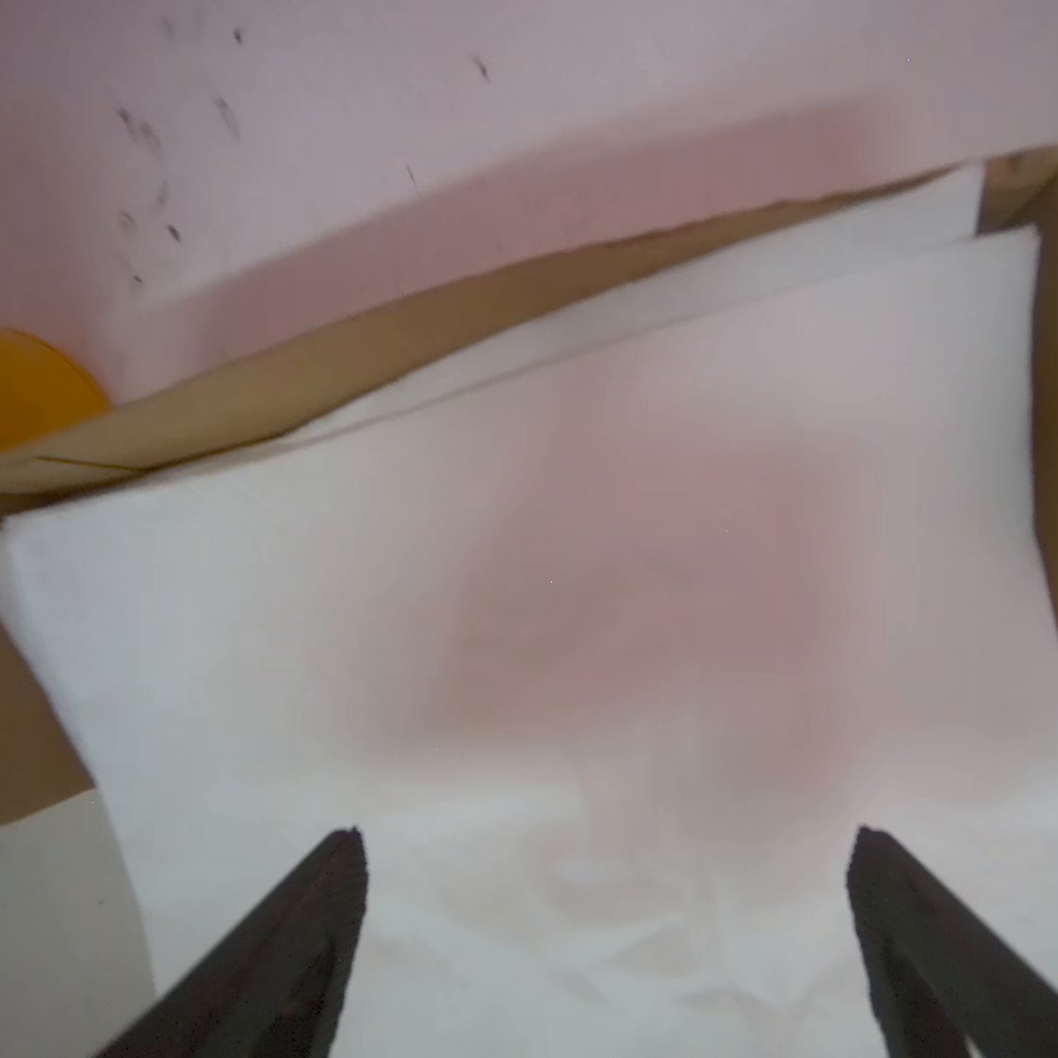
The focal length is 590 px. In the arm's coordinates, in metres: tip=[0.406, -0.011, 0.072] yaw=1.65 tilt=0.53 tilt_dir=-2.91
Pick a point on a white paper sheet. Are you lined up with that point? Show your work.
White paper sheet: at (625, 622)
Where the gripper would land: (619, 805)
Error right in the image ~ 0.001 m
Error up in the image ~ 0.034 m
Image right, in the arm's axes = (cos(yaw), sin(yaw)) = (cos(1.65), sin(1.65)) = (-0.079, 0.997)
Image up, in the arm's axes = (-sin(yaw), cos(yaw)) = (-0.997, -0.079)
Move = error right * image right + error up * image up = 0.001 * (-0.079, 0.997) + 0.034 * (-0.997, -0.079) = (-0.034, -0.002) m
Goal = tip + move = (0.406, -0.011) + (-0.034, -0.002) = (0.372, -0.013) m
Length of the move = sqrt((-0.034)**2 + (-0.002)**2) = 0.034 m
Lined up (within 0.02 m)? 0.034 >= 0.02, so no
